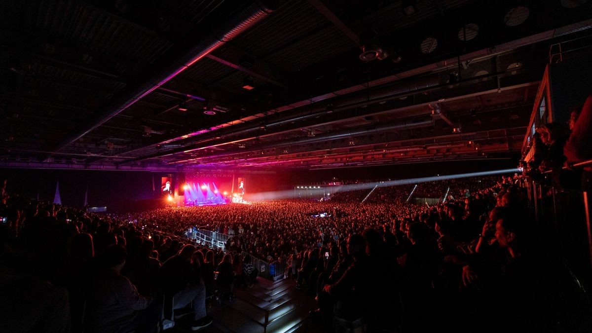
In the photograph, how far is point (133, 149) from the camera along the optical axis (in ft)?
38.8

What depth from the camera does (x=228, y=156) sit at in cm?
1645

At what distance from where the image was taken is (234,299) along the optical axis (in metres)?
4.21

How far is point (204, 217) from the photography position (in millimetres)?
18203

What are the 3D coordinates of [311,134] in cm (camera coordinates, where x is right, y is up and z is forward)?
(53, 112, 852)

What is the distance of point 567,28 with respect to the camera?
109 inches

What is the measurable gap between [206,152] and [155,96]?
10.1 meters

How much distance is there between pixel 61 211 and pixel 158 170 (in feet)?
68.7

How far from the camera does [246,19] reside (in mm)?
2561

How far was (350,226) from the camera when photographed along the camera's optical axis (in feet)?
42.8

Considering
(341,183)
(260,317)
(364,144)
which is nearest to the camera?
(260,317)

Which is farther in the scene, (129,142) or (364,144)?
(129,142)

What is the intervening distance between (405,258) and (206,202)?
33685 mm

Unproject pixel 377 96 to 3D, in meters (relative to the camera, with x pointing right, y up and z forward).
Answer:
(1.50, 1.28, 4.48)

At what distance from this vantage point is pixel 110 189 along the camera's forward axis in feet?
74.5

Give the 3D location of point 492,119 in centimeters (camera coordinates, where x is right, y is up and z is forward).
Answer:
(618, 149, 768)

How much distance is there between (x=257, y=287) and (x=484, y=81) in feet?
21.0

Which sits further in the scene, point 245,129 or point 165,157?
point 165,157

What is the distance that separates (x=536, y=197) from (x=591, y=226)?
15.5 feet

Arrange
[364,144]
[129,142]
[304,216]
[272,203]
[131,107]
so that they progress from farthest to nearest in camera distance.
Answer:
1. [272,203]
2. [304,216]
3. [129,142]
4. [364,144]
5. [131,107]

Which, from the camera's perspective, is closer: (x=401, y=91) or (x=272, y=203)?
(x=401, y=91)

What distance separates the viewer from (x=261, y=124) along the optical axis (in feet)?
21.9

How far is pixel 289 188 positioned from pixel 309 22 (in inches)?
1386
